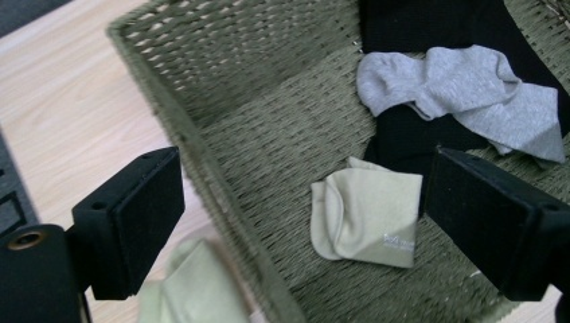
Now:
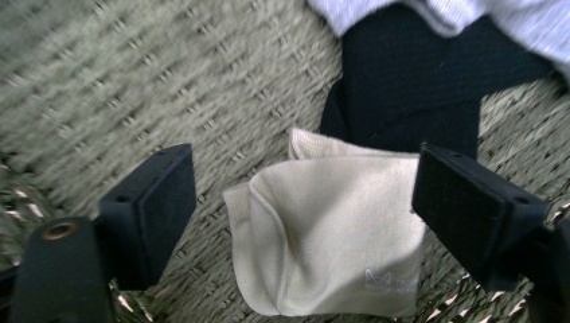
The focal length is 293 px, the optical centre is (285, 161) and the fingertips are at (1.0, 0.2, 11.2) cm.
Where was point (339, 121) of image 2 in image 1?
[373, 155]
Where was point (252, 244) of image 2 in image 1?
[323, 214]
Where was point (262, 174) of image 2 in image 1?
[334, 174]
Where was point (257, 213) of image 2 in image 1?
[329, 195]
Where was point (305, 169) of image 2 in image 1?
[355, 174]
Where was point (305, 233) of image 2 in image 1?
[353, 208]
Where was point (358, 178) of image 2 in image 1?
[382, 181]
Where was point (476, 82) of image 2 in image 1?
[445, 143]
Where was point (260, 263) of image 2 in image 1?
[326, 223]
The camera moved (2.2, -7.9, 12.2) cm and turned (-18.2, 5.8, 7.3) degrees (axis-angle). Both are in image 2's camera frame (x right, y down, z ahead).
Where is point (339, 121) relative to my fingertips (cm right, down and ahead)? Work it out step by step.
Match in image 1: (373, 155)
Lens distortion: small
With the camera's turn undone = (373, 155) rotated by (18.2, -5.8, -7.3) degrees = (338, 50)
Disparity in y = 50 − 121 = -71 px
Pixels from centre = 50 − 161 = -111 px
Depth = (focal length × move down − pixels from centre × move ahead) ÷ disparity = (293 × (-7.9) − (-111) × 12.2) ÷ (-71) = (-2314.7 − (-1354.2)) ÷ (-71) = -960.5 ÷ (-71) = 13.5 cm
Right of the camera = (x − centre x) × depth ÷ focal length = (339 − 285) × 13.5 ÷ 293 = 2.5 cm
Down from the camera = (y − centre y) × depth ÷ focal length = (121 − 161) × 13.5 ÷ 293 = -1.8 cm
Offset = (right, down, depth) − fingertips = (2.5, -1.8, 13.5) − (1.0, 0.2, 11.2) = (1.5, -2.0, 2.3) cm
Between the fingers? no
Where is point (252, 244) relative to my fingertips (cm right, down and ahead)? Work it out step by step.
Match in image 1: (323, 214)
Lens distortion: small
With the camera's turn undone = (323, 214) rotated by (18.2, -5.8, -7.3) degrees = (293, 117)
Disparity in y = 117 − 244 = -127 px
Pixels from centre = 117 − 161 = -44 px
Depth = (focal length × move down − pixels from centre × move ahead) ÷ disparity = (293 × (-7.9) − (-44) × 12.2) ÷ (-127) = (-2314.7 − (-536.8)) ÷ (-127) = -1777.9 ÷ (-127) = 14.0 cm
Right of the camera = (x − centre x) × depth ÷ focal length = (252 − 285) × 14.0 ÷ 293 = -1.6 cm
Down from the camera = (y − centre y) × depth ÷ focal length = (244 − 161) × 14.0 ÷ 293 = 4.0 cm
Offset = (right, down, depth) − fingertips = (-1.6, 4.0, 14.0) − (1.0, 0.2, 11.2) = (-2.6, 3.8, 2.8) cm
Between the fingers? no
